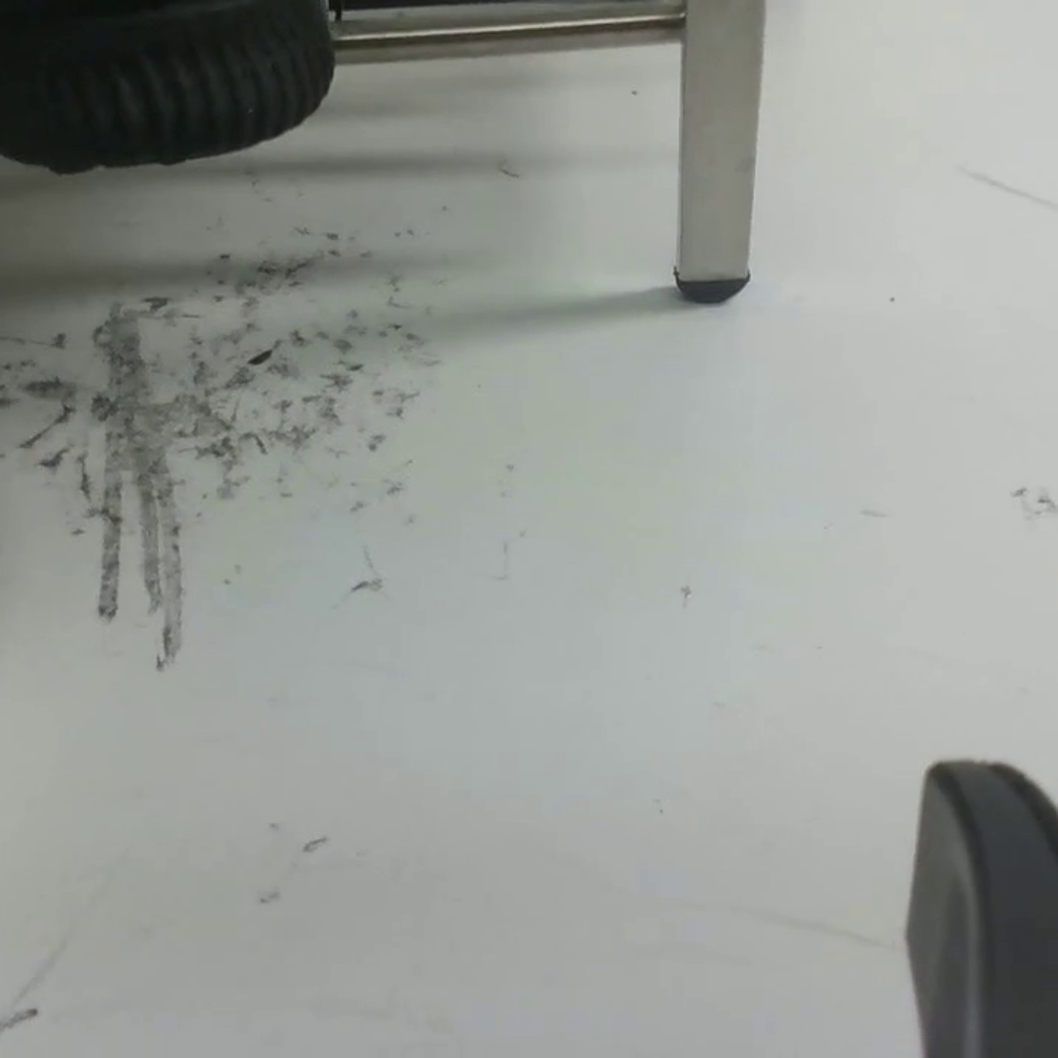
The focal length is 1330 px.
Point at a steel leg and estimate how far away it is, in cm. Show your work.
Position in the image: (720, 90)
Opposite edges: (680, 148), (754, 153)
Size in the image = √((754 - 680)² + (153 - 148)²) = 74 px
Actual size ≈ 2.0 cm
Depth = focal length · actual size / size in the image = 1330 · 2.0 / 74 = 35.9 cm
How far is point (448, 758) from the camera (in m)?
0.275
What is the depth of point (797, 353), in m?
0.370
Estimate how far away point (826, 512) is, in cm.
32.2
